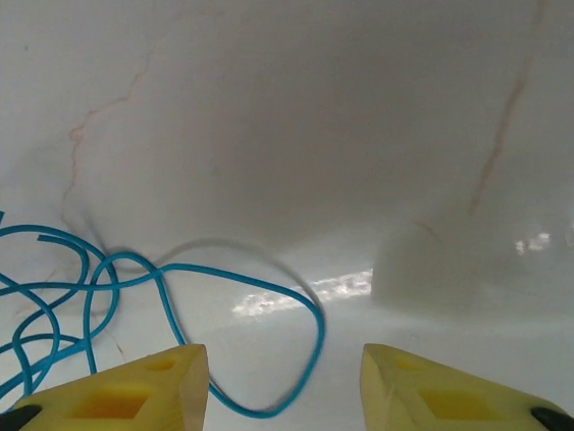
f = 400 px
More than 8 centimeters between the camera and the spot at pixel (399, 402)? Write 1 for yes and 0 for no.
0
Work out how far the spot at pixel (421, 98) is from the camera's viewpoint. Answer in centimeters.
roughly 8.2 centimeters
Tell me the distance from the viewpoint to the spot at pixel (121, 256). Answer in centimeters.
roughly 11.9 centimeters
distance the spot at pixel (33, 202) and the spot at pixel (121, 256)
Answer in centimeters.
roughly 3.3 centimeters
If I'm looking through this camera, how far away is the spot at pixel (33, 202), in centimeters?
roughly 12.1 centimeters
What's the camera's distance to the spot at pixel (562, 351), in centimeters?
roughly 9.6 centimeters
